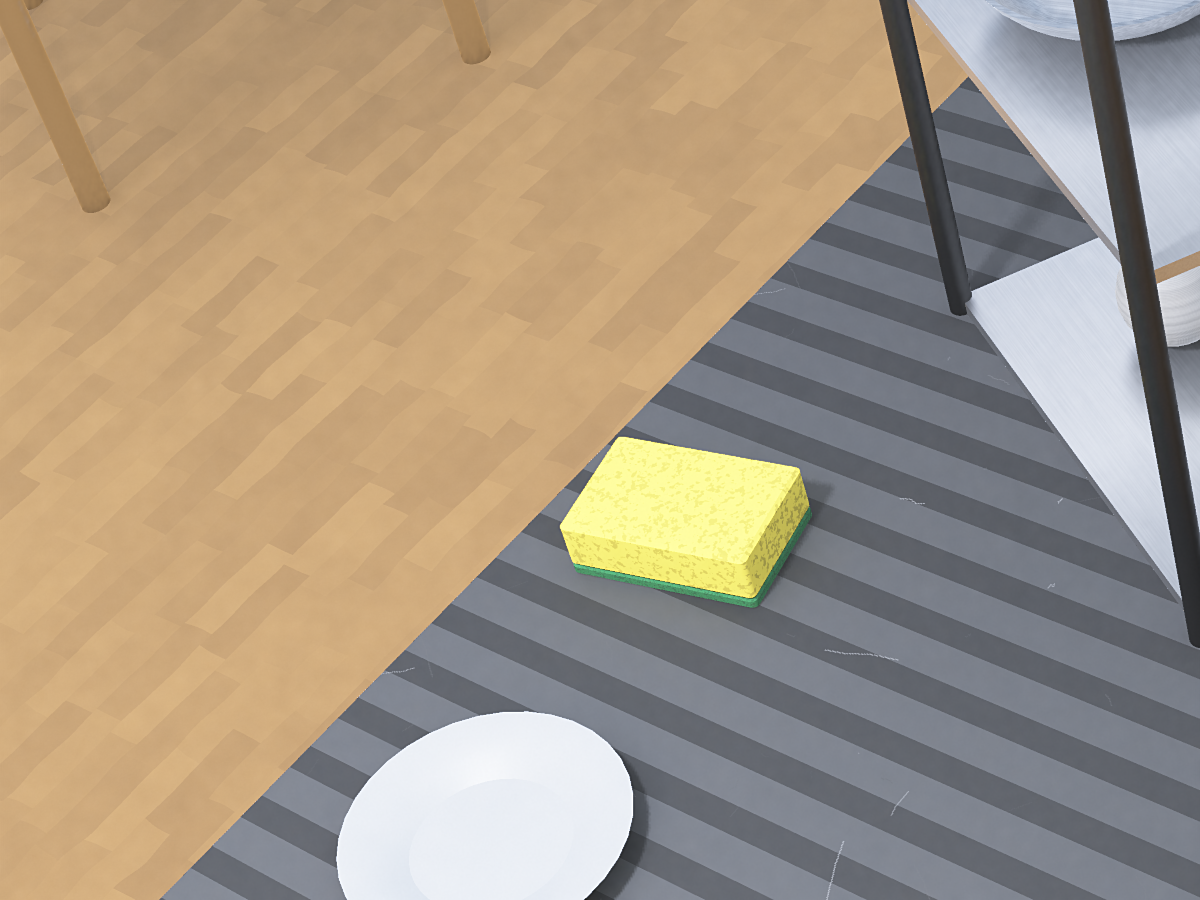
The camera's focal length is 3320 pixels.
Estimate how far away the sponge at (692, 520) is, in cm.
168.3
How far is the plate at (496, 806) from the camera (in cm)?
164.2
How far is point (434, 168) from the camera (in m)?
2.99
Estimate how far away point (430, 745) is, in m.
1.59
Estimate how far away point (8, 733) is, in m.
2.59
